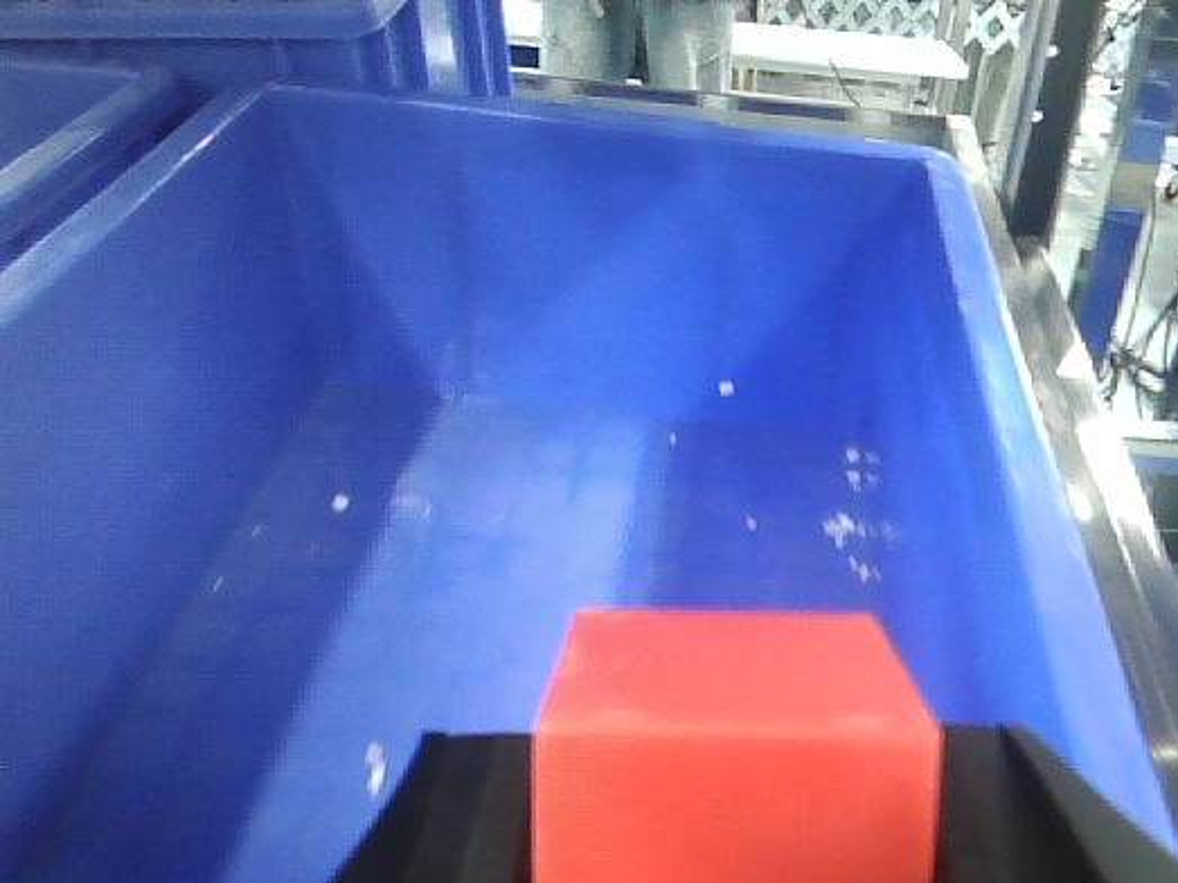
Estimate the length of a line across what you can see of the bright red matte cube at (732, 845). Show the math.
True size ≈ 3.4 cm
Opposite edges: (532, 845), (935, 845)
Apparent size = 935 − 532 = 403 px
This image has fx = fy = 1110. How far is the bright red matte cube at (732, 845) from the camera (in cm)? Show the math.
Distance = focal length × true size ÷ apparent size = 1110 × 3.4 ÷ 403 = 9.4 cm
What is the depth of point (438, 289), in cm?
60.3
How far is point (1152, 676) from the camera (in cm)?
48.5
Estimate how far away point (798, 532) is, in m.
0.574
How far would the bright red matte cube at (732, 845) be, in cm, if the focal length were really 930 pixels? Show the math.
Distance = focal length × true size ÷ apparent size = 930 × 3.4 ÷ 403 = 7.8 cm
